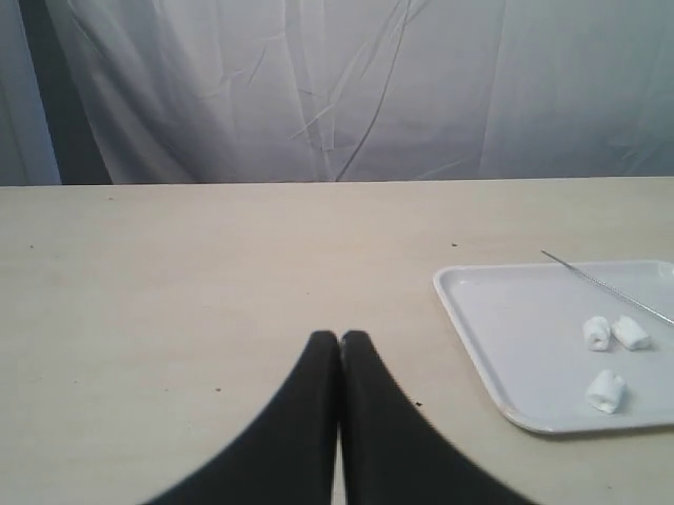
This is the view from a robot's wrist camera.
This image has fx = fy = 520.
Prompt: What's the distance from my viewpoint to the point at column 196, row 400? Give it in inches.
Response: 14.0in

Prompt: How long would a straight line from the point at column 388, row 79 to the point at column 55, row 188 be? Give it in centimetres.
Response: 47.7cm

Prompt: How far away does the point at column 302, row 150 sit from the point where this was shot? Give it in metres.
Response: 0.828m

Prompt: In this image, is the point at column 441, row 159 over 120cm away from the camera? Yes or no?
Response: no

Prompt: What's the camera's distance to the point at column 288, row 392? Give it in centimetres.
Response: 8.8cm

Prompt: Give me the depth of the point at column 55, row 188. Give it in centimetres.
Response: 64.5cm

